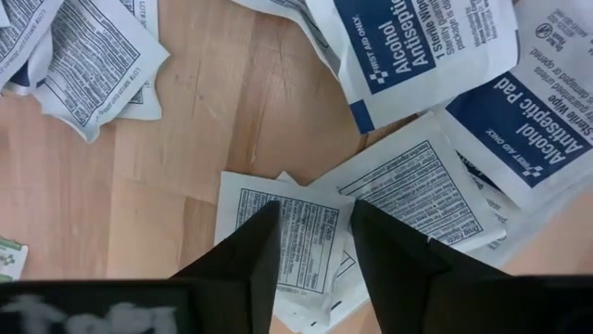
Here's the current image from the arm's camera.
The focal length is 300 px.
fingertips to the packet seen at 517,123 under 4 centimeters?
No
